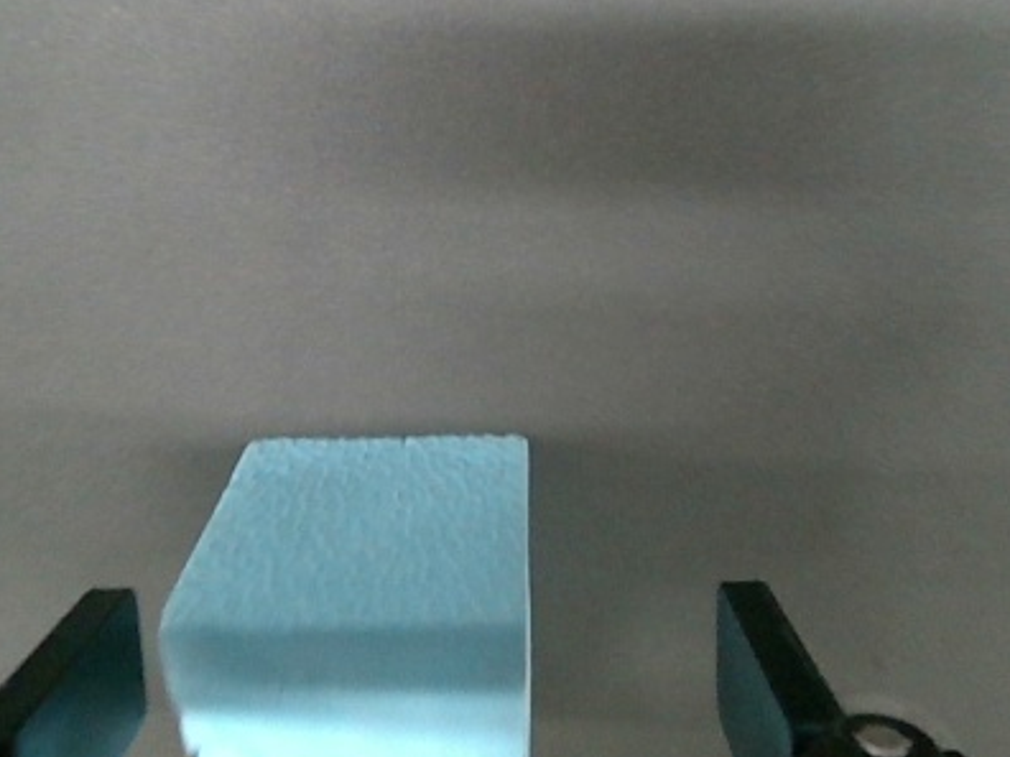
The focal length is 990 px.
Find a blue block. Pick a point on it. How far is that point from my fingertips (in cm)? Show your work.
Where the fingertips would meet: at (433, 649), depth ≈ 16.4 cm
Blue block: at (353, 635), depth ≈ 14.6 cm
Ahead = object depth − fingertip depth = 14.6 − 16.4 = -1.8 cm
Right of the fingertips ≈ -1.1 cm
Down from the fingertips ≈ -0.9 cm
Total distance = √(ahead² + right² + down²) = √((-1.8)² + (-1.1)² + (-0.9)²) = 2.3 cm
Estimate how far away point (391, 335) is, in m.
0.19
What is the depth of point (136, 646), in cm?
15.0
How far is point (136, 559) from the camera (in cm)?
20.9
